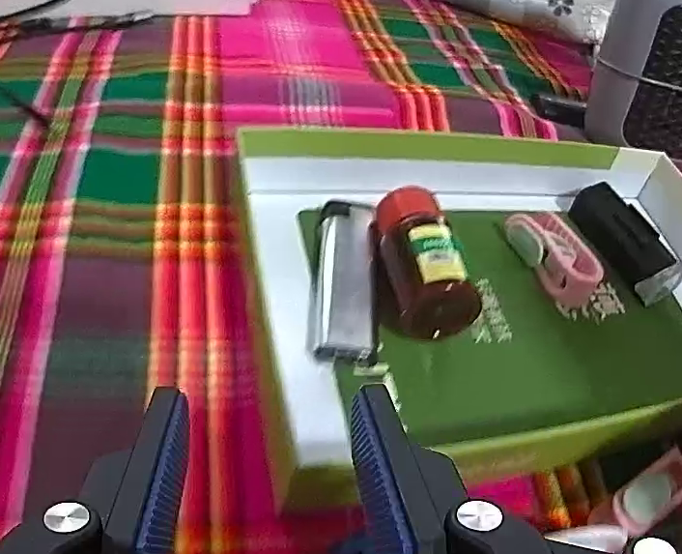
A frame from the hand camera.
- Estimate depth: the surface at [642, 38]. Measure in m. Answer in JSON.
- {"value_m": 0.292}
- Does the tabletop located at [35, 270] appear deeper in the image than the surface at [558, 325]? Answer in JSON.
- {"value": false}
- Distance of the surface at [509, 506] from the lens? Measure in m. Answer in JSON.
- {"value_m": 0.184}
- What's the spatial distance between the silver lighter located at [341, 284] and the tabletop located at [35, 270]? Measure in m. Answer in JSON.
- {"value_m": 0.118}
- Depth-wise, how much farther is the silver lighter located at [341, 284] than the surface at [149, 533]? Measure in m. Answer in JSON.
- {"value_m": 0.142}
- Which is at less depth: the surface at [49, 431] or the surface at [203, 231]? Answer in JSON.
- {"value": "surface at [49, 431]"}
- Let me check the distance from the surface at [122, 191] to the surface at [642, 38]. Measure in m. Answer in JSON.
- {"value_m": 0.293}
